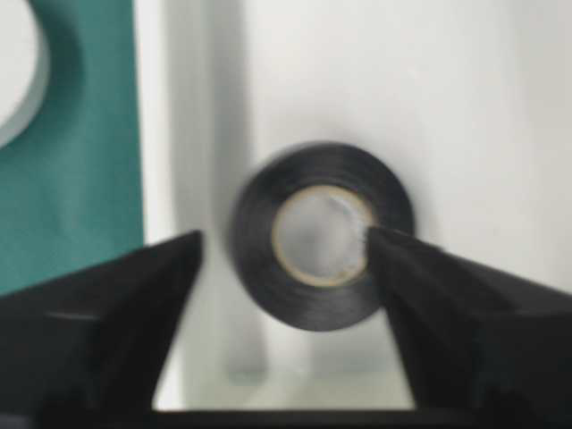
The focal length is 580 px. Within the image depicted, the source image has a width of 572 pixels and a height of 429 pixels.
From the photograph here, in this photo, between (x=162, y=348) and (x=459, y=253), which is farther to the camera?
(x=459, y=253)

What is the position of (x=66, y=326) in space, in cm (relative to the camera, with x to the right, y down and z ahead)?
(-3.2, 1.5, 8.5)

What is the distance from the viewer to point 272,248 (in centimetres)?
22.1

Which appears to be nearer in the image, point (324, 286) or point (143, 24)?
point (143, 24)

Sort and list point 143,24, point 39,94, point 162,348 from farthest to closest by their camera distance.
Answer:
point 39,94, point 143,24, point 162,348

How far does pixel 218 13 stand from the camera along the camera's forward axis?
0.233 meters

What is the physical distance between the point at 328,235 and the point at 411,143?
5.3 cm

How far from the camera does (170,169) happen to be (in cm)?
18.5

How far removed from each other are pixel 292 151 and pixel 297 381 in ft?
0.296

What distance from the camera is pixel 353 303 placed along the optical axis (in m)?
0.217

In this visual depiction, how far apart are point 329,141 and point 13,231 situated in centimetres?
12.7

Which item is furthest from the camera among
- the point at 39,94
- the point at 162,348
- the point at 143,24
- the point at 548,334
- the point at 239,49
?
the point at 239,49

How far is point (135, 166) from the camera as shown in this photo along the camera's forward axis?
0.741ft

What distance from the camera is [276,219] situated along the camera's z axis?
22.1cm

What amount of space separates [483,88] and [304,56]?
0.079 metres

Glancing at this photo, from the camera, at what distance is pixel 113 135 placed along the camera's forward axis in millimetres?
225

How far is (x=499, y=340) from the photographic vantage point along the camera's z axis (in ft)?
0.262

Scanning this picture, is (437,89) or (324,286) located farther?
(437,89)

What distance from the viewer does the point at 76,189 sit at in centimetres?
22.2

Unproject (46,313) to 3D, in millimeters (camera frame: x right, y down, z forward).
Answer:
(-37, 14, 90)

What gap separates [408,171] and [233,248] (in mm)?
81

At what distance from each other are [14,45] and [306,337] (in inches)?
6.01

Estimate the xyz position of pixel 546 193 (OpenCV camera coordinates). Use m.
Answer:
(0.114, -0.013, 0.251)
